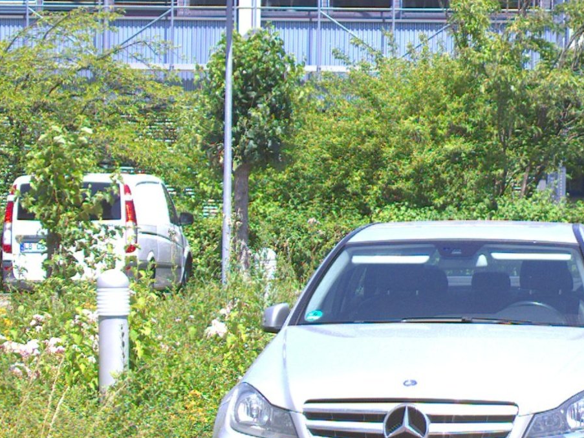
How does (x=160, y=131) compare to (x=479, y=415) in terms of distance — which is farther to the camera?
(x=160, y=131)

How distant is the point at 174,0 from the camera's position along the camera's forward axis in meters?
52.4

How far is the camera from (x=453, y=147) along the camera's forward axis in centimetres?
3478

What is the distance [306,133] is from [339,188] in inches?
168

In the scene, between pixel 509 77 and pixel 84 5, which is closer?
pixel 509 77

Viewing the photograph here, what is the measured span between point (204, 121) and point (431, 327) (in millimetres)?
26453

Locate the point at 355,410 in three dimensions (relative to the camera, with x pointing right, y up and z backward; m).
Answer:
(0.25, -0.76, -8.90)

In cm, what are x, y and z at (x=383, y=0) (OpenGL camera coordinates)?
(210, 494, -5052)

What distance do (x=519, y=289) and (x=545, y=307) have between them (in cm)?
116

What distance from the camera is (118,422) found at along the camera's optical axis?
10565 mm

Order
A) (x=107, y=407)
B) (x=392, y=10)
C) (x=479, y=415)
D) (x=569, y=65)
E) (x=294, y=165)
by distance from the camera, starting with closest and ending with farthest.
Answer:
(x=479, y=415) → (x=107, y=407) → (x=294, y=165) → (x=569, y=65) → (x=392, y=10)

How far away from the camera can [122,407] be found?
10731 mm

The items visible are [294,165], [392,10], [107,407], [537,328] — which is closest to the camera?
[537,328]

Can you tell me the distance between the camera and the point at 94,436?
9.82 meters

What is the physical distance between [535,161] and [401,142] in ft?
6.94

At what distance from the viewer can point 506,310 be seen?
11853 millimetres

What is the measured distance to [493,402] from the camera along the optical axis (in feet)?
29.0

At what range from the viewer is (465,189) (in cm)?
3457

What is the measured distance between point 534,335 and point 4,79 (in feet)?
95.3

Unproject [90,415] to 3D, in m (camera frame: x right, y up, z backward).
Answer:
(-0.96, -0.93, -10.60)

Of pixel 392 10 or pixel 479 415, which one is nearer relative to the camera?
pixel 479 415

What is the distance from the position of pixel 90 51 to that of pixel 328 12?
9.21 metres

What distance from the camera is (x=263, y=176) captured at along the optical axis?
31.4 m
